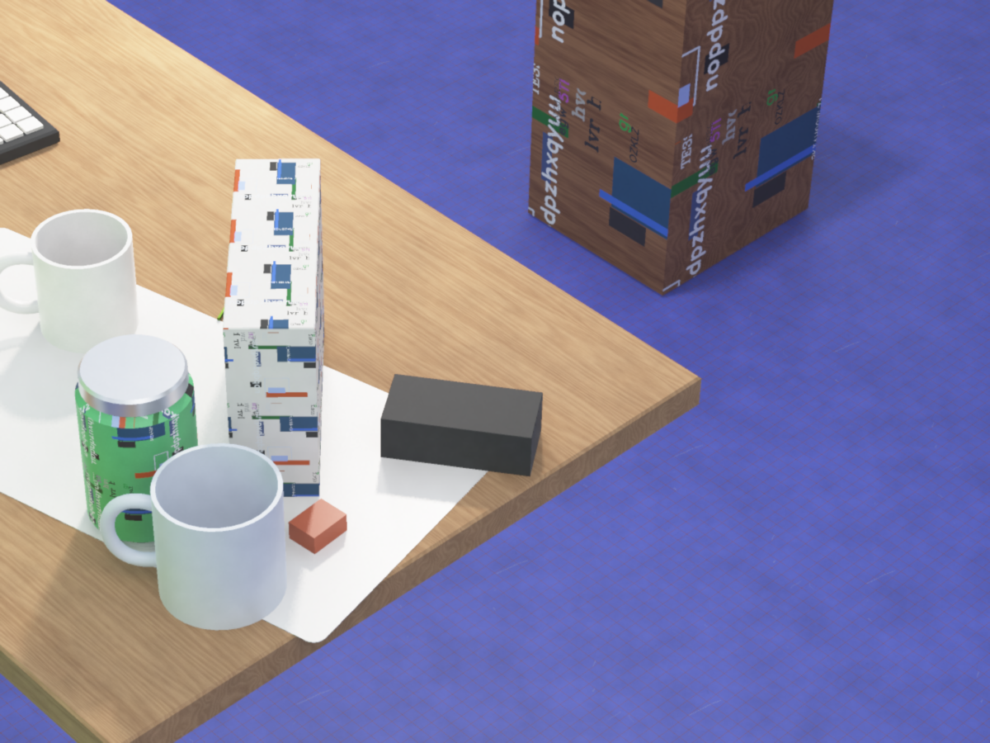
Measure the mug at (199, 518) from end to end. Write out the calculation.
Actual size ~ 12.2 cm
Edge pixels: (161, 465), (268, 613)
Apparent size = sqrt((268 - 161)**2 + (613 - 465)**2) = 183 px
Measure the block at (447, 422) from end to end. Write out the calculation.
Actual size ~ 11.4 cm
Edge pixels: (381, 414), (539, 434)
Apparent size = sqrt((539 - 381)**2 + (434 - 414)**2) = 159 px
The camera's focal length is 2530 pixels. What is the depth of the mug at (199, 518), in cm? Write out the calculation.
Depth = focal length * actual size / apparent size = 2530 * 12.2 / 183 = 168.7 cm
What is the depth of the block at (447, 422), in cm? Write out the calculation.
Depth = focal length * actual size / apparent size = 2530 * 11.4 / 159 = 181.4 cm
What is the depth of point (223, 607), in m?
1.670
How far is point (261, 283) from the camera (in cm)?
172.7
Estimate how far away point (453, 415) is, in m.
1.803
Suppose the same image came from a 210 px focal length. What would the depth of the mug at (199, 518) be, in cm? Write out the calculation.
Depth = focal length * actual size / apparent size = 210 * 12.2 / 183 = 14.0 cm
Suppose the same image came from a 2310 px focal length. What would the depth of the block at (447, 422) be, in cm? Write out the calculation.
Depth = focal length * actual size / apparent size = 2310 * 11.4 / 159 = 165.6 cm
